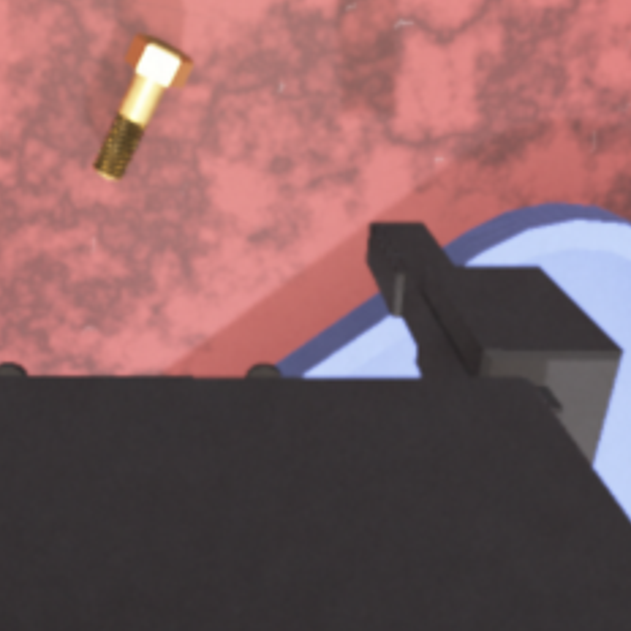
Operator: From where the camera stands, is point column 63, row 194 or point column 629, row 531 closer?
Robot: It looks like point column 629, row 531 is nearer.
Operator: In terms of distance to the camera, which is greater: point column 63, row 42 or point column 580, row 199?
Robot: Point column 580, row 199 sits farther back.
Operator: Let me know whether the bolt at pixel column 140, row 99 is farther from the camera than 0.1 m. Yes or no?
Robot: Yes
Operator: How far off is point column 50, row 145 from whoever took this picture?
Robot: That's 0.156 m.
